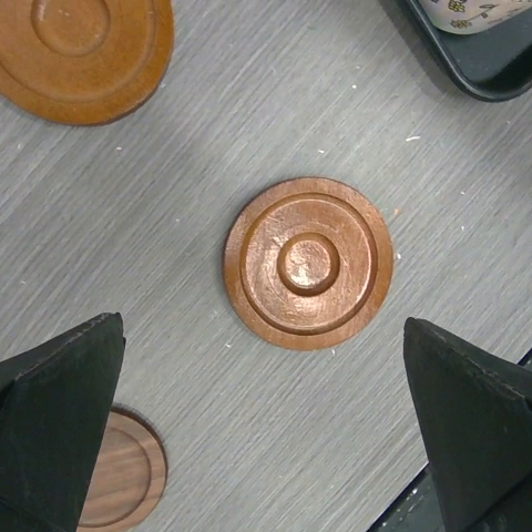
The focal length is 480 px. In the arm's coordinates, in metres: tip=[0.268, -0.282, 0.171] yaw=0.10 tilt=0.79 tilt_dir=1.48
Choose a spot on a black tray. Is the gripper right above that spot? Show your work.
Black tray: at (497, 61)
Spot straight below the gripper: (221, 273)
Offset right in the picture ≈ 0.182 m
Offset up in the picture ≈ 0.137 m
Picture right, in the arm's axes = (cos(yaw), sin(yaw)) = (cos(0.10), sin(0.10)) = (0.995, 0.100)
Picture up, in the arm's axes = (-sin(yaw), cos(yaw)) = (-0.100, 0.995)
Move = offset right × picture right + offset up × picture up = 0.182 × (0.995, 0.100) + 0.137 × (-0.100, 0.995) = (0.167, 0.155) m
New position = tip + move = (0.268, -0.282) + (0.167, 0.155) = (0.435, -0.127) m
Distance to move = √(0.167² + 0.155²) = 0.228 m
Lined up (within 0.02 m)? 0.228 ≥ 0.02, so no
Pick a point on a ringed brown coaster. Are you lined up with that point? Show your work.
Ringed brown coaster: at (307, 248)
Spot straight below the gripper: (221, 273)
Offset right in the picture ≈ 0.055 m
Offset up in the picture ≈ 0.015 m
Picture right, in the arm's axes = (cos(yaw), sin(yaw)) = (cos(0.10), sin(0.10)) = (0.995, 0.100)
Picture up, in the arm's axes = (-sin(yaw), cos(yaw)) = (-0.100, 0.995)
Move = offset right × picture right + offset up × picture up = 0.055 × (0.995, 0.100) + 0.015 × (-0.100, 0.995) = (0.053, 0.020) m
New position = tip + move = (0.268, -0.282) + (0.053, 0.020) = (0.321, -0.262) m
Distance to move = √(0.053² + 0.020²) = 0.057 m
Lined up (within 0.02 m)? 0.057 ≥ 0.02, so no
